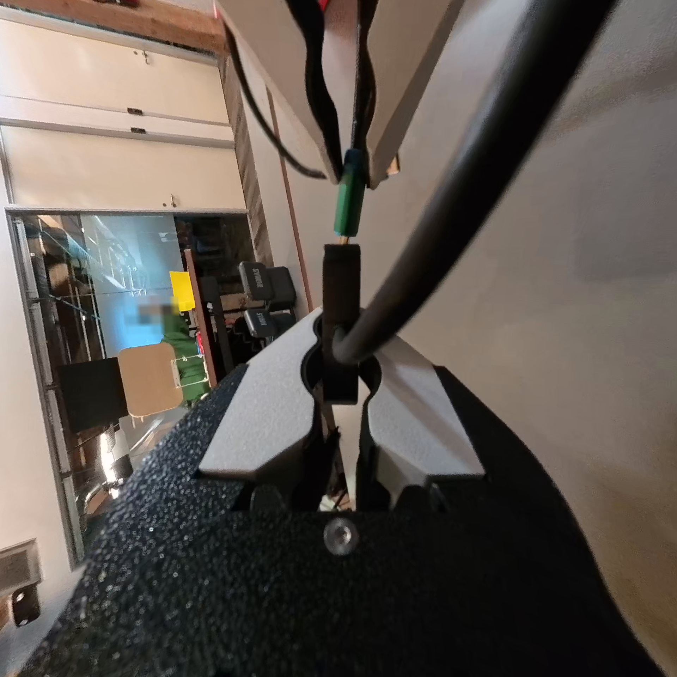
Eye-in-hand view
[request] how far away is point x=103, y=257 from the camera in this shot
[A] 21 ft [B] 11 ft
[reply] B
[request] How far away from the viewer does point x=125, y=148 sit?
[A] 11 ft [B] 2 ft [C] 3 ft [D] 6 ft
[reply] A
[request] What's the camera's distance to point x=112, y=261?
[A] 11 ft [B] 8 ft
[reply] A
